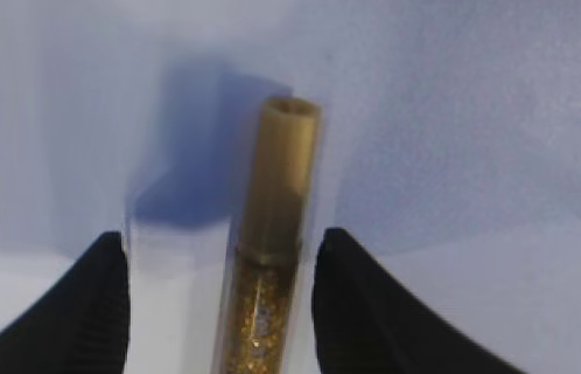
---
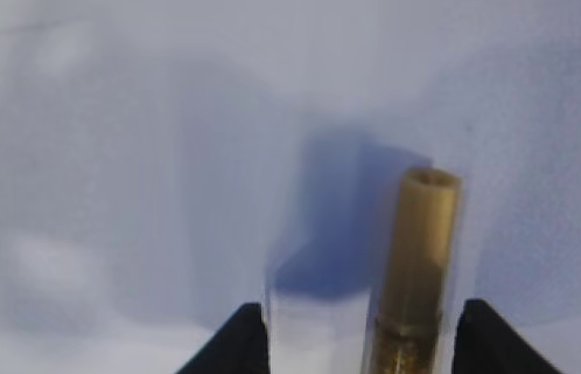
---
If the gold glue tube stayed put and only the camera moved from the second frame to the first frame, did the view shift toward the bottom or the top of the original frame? the bottom
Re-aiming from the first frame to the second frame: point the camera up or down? up
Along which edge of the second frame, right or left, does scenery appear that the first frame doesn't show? left
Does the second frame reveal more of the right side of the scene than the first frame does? no
